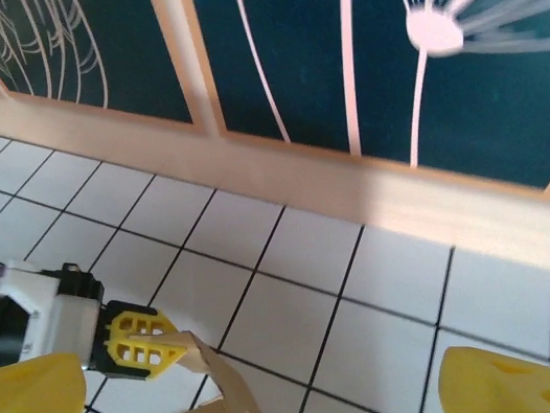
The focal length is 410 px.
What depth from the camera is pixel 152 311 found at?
31.0cm

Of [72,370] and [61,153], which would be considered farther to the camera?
[61,153]

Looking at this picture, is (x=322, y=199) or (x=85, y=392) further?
(x=322, y=199)

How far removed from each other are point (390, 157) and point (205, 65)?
19.7 cm

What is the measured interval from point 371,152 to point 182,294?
0.849ft

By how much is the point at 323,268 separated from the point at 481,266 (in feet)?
0.55

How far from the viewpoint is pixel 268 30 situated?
342 millimetres

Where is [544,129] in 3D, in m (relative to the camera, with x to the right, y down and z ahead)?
(0.202, -0.058, 0.322)

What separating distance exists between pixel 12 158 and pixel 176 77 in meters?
0.40

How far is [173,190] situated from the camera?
0.56 metres

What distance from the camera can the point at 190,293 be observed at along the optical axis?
0.47m

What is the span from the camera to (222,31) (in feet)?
1.18

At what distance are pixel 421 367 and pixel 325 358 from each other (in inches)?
3.54

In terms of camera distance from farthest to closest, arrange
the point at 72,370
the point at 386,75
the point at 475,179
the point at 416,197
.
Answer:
the point at 416,197 → the point at 475,179 → the point at 386,75 → the point at 72,370

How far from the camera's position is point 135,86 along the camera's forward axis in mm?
456

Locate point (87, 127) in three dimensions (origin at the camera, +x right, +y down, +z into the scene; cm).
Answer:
(-26.0, -11.0, 56.0)

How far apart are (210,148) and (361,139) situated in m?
0.19

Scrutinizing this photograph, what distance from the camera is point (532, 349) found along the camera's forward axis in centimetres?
39.3

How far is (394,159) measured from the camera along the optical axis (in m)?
0.40

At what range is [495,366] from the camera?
0.08 meters

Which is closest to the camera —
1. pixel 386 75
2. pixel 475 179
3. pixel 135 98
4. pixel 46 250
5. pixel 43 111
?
pixel 386 75

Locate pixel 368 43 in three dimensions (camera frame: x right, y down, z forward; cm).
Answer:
(7.0, -12.3, 32.0)

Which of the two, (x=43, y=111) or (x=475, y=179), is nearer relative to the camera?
(x=475, y=179)
